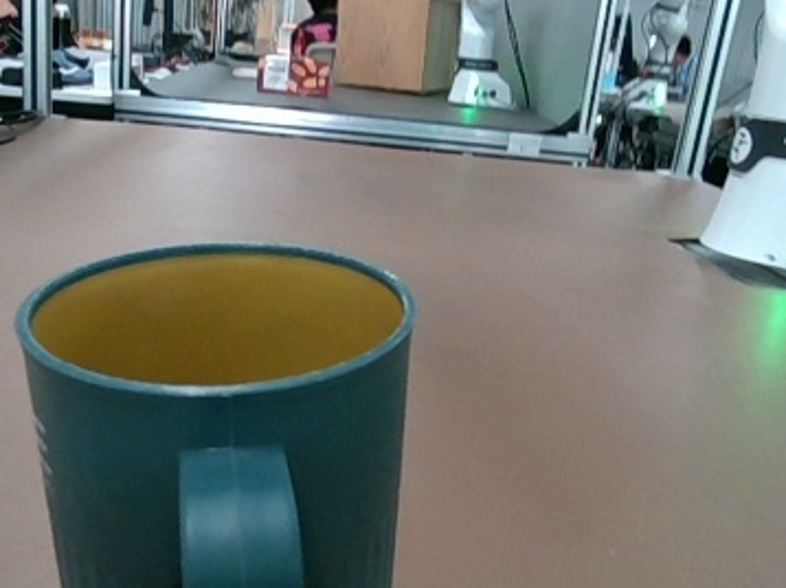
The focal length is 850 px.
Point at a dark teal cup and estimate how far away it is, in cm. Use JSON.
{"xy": [266, 417], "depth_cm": 14.5}
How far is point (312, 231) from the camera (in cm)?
86.2
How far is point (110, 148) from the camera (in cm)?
125.8
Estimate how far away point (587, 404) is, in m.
0.497
